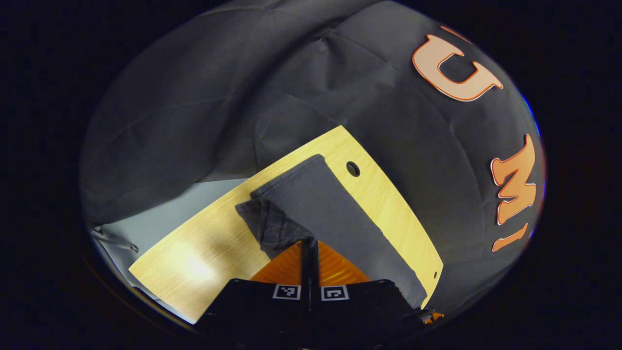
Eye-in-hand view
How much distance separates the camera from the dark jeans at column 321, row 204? The dark jeans at column 321, row 204 sits 345 millimeters from the camera.
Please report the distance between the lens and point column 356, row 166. Point column 356, row 166 lies at roughly 504 millimeters from the camera.
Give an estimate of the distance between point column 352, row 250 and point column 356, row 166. Point column 356, row 166 lies at a distance from point column 352, row 250 of about 303 millimeters.
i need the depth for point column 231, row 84 Point column 231, row 84 sits 398 millimeters from the camera.
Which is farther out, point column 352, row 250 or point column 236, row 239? From the camera's viewpoint, the farther of point column 352, row 250 and point column 236, row 239 is point column 352, row 250.
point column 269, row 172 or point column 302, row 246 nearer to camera When point column 269, row 172 and point column 302, row 246 are compared by distance to the camera, the closer is point column 302, row 246.
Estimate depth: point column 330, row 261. The distance from the camera to point column 330, row 261 is 99 millimeters.
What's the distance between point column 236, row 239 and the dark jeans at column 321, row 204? The straight-line distance between point column 236, row 239 and the dark jeans at column 321, row 204 is 200 millimeters.
